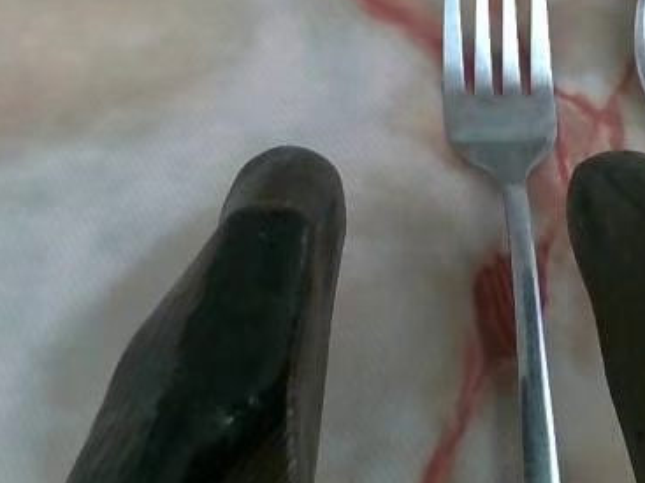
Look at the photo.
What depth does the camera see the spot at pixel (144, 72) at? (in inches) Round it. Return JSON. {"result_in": 6}
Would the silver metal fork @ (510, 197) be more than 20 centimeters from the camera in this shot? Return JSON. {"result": false}
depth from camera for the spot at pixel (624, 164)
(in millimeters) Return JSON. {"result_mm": 86}
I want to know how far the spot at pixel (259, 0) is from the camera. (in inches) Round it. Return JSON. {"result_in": 6}
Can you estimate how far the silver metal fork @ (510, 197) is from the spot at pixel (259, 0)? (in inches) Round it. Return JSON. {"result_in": 3}
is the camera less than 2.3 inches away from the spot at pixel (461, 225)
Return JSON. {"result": false}
